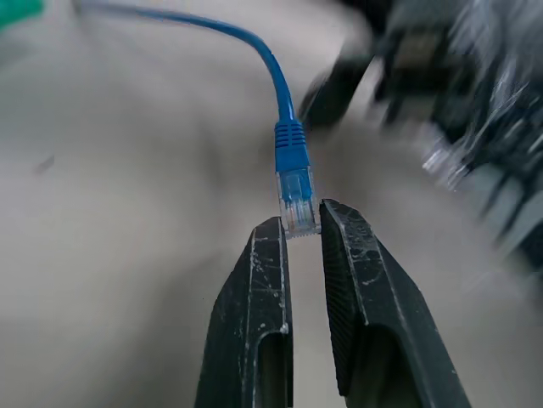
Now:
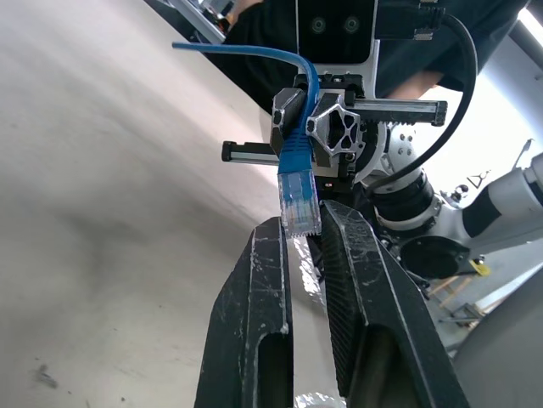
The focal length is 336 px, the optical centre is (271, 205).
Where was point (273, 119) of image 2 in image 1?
moved
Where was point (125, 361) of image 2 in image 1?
hidden
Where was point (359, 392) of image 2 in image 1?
on the gripper
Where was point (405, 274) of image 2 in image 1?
on the gripper
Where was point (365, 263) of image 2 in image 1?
on the gripper
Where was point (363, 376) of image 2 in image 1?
on the gripper
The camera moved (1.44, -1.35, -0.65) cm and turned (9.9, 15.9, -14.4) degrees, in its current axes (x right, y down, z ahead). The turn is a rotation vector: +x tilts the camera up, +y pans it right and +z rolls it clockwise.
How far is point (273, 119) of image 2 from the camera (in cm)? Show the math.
Same point in image 1: it moved, so can't triangulate
Depth by eye ≈ 10.9 cm
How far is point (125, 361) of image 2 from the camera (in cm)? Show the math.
Same point in image 1: hidden, so can't triangulate
Depth by eye ≈ 12.6 cm
